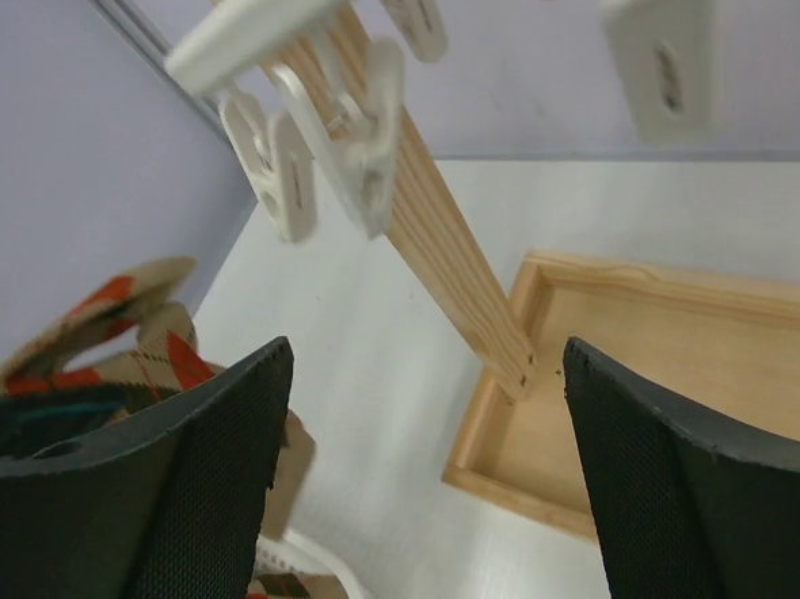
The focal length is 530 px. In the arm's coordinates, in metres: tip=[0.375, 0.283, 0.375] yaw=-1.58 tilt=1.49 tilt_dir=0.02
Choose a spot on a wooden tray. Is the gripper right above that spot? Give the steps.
Wooden tray: at (773, 354)
Spot straight below the gripper: (593, 541)
Offset right in the picture ≈ 0.174 m
Offset up in the picture ≈ 0.130 m
Picture right, in the arm's axes = (cos(yaw), sin(yaw)) = (cos(-1.58), sin(-1.58)) = (-0.009, -1.000)
Picture up, in the arm's axes = (-sin(yaw), cos(yaw)) = (1.000, -0.009)
Move = offset right × picture right + offset up × picture up = 0.174 × (-0.009, -1.000) + 0.130 × (1.000, -0.009) = (0.128, -0.175) m
Goal = tip + move = (0.375, 0.283) + (0.128, -0.175) = (0.503, 0.108) m
Distance to move = √(0.128² + (-0.175)²) = 0.217 m
Lined up (within 0.02 m)? 0.217 ≥ 0.02, so no
